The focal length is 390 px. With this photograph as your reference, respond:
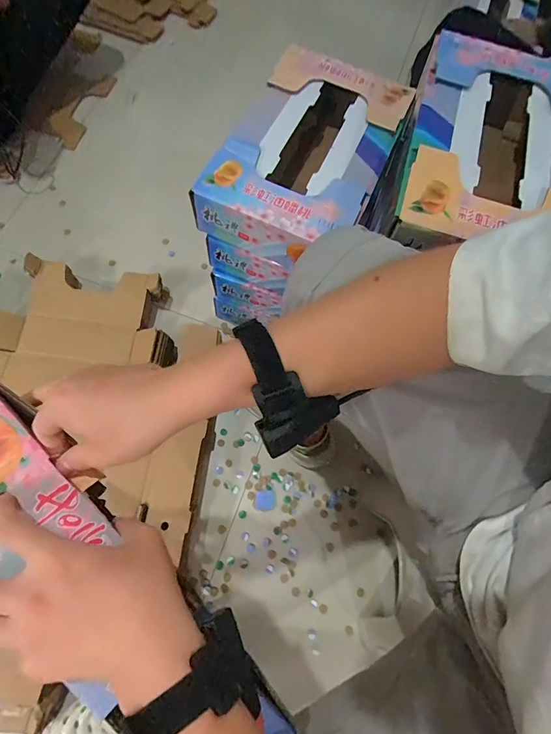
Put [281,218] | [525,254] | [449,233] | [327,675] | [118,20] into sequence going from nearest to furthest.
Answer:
1. [525,254]
2. [449,233]
3. [281,218]
4. [327,675]
5. [118,20]

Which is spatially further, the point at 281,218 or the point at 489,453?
the point at 281,218

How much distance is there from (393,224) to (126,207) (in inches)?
35.45

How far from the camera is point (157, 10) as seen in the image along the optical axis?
155.6 centimetres

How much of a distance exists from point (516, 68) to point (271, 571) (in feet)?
3.555

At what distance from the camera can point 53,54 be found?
4.076 feet

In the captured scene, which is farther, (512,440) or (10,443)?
(512,440)

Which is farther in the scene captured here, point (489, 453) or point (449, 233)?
point (449, 233)

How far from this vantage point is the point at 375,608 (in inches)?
31.31

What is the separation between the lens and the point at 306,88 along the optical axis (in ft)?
2.501

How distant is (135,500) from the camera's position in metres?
0.792

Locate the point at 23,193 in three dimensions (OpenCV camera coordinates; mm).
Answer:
(-734, -506, 1150)

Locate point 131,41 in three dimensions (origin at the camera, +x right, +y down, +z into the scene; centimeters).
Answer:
(-57.6, -130.7, 158.2)

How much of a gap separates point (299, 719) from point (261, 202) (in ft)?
2.202

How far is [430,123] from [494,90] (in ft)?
0.685

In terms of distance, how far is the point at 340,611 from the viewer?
2.572 ft

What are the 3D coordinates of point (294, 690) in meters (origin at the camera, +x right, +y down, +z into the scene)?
(0.034, 0.588, 0.716)

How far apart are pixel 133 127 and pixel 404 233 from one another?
125.5 centimetres

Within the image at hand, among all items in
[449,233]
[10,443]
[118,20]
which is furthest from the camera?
[118,20]

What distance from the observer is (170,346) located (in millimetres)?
926

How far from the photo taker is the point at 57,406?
28.9 centimetres

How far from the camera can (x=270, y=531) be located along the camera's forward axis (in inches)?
32.39

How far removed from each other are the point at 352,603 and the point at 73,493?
68.0 cm
